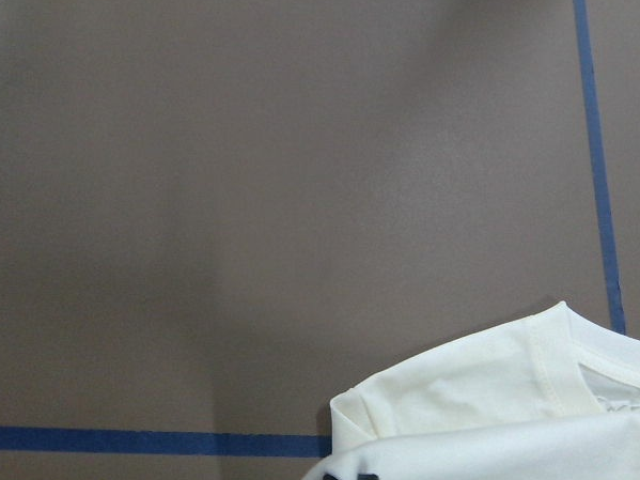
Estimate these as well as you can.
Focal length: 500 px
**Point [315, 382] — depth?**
approx. 247 millimetres

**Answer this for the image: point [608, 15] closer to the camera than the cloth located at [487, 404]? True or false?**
false

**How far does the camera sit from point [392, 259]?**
approx. 270 millimetres

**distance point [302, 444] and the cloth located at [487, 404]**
approx. 96 millimetres

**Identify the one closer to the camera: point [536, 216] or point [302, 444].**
point [302, 444]

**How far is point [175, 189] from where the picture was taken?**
approx. 257 millimetres

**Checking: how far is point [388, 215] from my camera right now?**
approx. 277 millimetres

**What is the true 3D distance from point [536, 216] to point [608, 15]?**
approx. 171 millimetres

